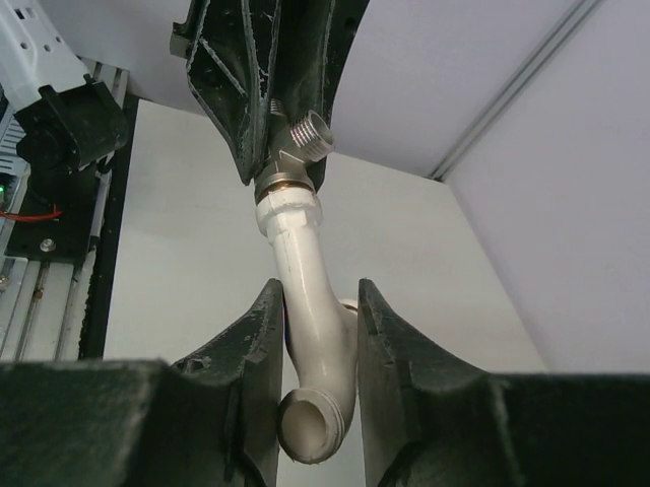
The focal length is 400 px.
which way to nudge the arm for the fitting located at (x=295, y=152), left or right Left
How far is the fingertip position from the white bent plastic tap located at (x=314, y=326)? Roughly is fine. Around 2 cm
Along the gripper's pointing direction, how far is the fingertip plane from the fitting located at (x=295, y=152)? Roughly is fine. Around 5 cm
